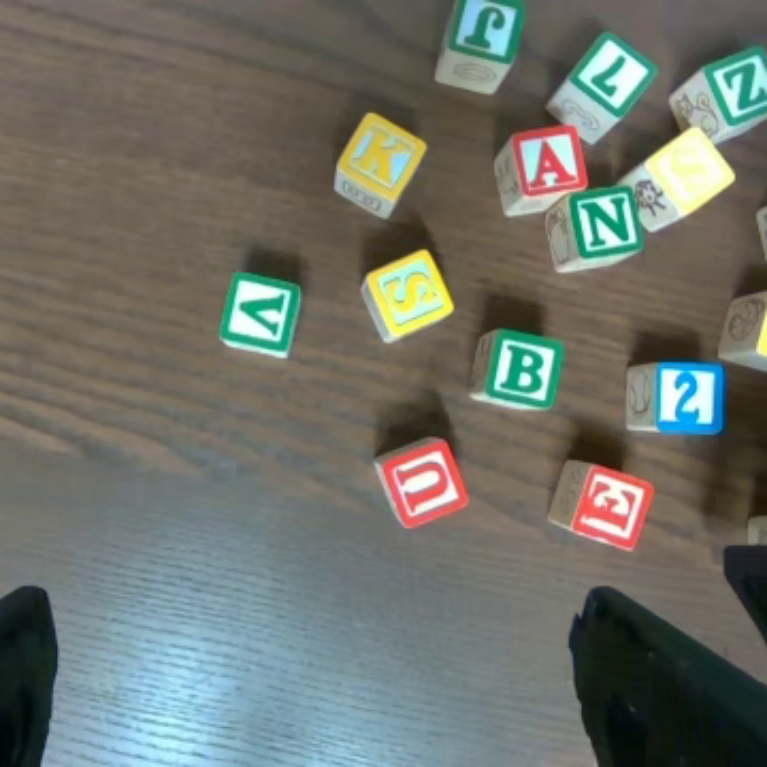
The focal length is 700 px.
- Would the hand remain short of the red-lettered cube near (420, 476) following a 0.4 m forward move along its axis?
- no
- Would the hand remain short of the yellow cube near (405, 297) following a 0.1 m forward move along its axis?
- yes
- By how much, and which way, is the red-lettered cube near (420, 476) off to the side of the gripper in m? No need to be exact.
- right 0.05 m
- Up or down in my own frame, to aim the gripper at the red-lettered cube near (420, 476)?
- down
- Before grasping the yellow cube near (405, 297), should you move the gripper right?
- yes
